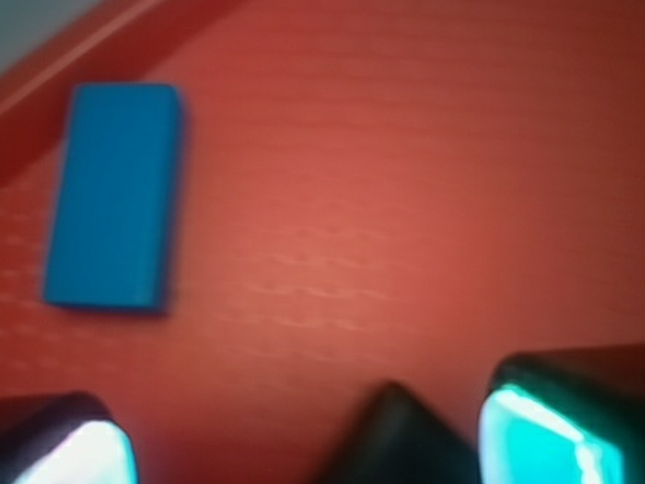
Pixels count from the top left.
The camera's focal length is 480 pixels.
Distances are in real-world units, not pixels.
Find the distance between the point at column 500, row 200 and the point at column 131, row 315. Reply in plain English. Just about 0.108 m.
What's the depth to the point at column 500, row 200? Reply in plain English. About 0.137 m.
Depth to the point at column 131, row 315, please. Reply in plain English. It's 0.127 m away.
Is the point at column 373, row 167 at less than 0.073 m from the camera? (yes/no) no
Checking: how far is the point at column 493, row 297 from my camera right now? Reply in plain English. Its depth is about 0.131 m.
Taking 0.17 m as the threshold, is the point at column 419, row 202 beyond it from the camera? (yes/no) no
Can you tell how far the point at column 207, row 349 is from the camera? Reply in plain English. Roughly 0.126 m.
